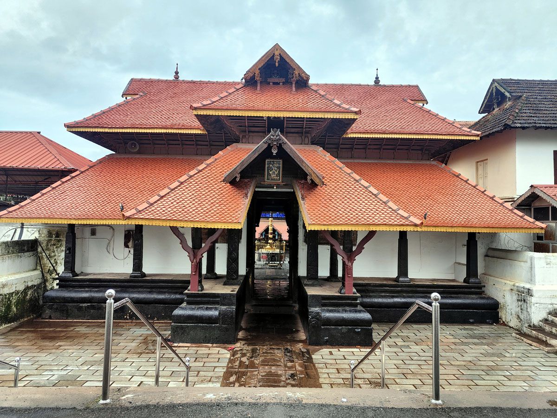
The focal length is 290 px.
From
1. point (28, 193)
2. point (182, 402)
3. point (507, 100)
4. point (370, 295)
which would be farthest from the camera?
point (28, 193)

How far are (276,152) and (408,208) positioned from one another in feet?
13.0

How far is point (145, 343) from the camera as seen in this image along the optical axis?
6.53 meters

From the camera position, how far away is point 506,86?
11.8 meters

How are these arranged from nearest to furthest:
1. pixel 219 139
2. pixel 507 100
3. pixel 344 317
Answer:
pixel 344 317 → pixel 219 139 → pixel 507 100

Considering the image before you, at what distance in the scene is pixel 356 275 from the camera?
30.1ft

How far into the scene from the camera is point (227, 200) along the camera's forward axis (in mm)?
6996

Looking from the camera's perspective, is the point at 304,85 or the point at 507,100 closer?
the point at 304,85

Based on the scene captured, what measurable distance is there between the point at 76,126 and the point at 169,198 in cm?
495

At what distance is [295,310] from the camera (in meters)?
8.91

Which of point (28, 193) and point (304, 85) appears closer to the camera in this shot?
point (304, 85)

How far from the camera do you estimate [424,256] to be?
934 centimetres

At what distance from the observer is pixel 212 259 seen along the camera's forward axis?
8.78 metres

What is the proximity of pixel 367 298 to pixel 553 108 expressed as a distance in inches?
379

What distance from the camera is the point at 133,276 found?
28.1 ft

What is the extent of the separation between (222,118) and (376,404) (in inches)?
293

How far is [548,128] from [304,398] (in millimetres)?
11892

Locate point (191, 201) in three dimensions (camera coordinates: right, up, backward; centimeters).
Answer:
(-207, 18, -687)

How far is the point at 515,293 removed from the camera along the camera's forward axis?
7684 mm

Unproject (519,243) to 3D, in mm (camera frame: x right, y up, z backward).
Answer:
(7323, -1038, -8797)

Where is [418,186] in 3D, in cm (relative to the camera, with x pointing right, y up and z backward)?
(439, 71, -906)

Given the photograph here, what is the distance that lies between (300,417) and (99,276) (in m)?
8.04

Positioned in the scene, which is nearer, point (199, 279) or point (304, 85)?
point (199, 279)
